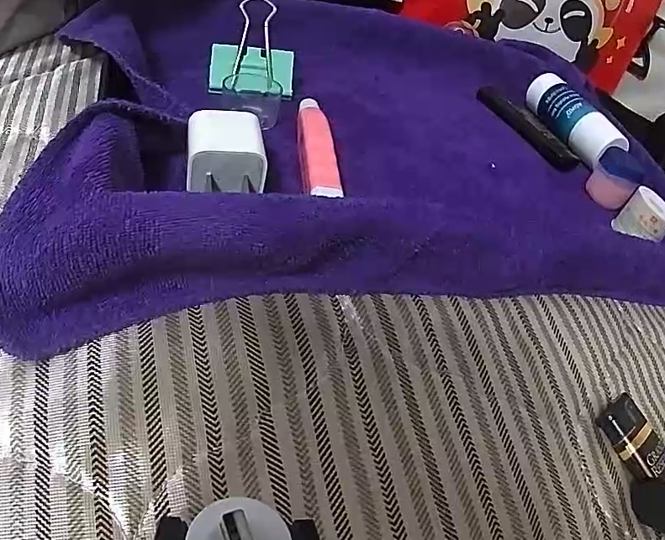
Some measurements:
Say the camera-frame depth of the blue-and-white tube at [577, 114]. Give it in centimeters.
Approximately 31.3 centimetres.

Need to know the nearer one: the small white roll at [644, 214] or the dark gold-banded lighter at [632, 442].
The dark gold-banded lighter.

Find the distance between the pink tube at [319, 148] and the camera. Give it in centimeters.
Approximately 20.4 centimetres.

